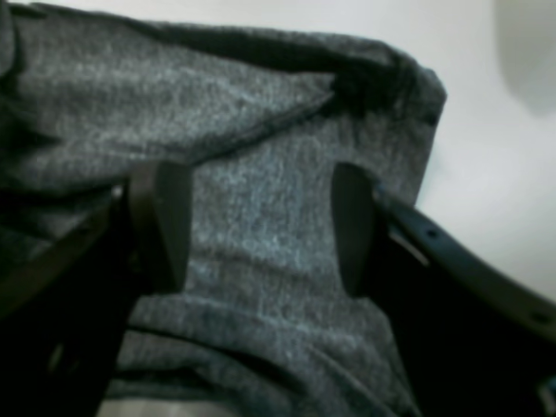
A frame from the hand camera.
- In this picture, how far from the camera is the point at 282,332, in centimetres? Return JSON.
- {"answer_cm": 13.3}
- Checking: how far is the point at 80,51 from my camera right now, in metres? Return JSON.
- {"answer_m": 0.143}
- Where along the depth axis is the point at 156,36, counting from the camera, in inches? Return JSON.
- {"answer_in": 6.2}
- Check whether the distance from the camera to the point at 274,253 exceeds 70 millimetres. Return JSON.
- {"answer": true}
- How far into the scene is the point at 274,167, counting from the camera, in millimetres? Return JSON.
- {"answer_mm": 153}
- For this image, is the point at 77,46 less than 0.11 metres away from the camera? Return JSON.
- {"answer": false}
